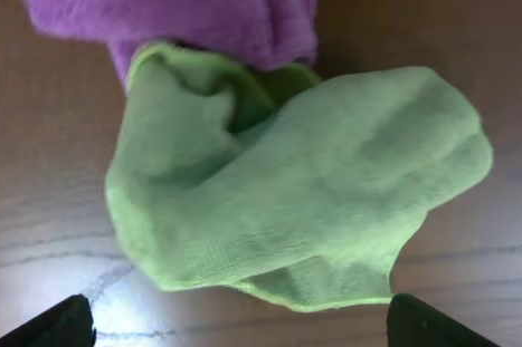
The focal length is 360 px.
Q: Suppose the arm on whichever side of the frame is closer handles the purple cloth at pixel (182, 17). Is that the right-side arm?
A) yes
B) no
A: B)
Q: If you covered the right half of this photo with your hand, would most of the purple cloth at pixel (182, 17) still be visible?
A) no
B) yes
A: B)
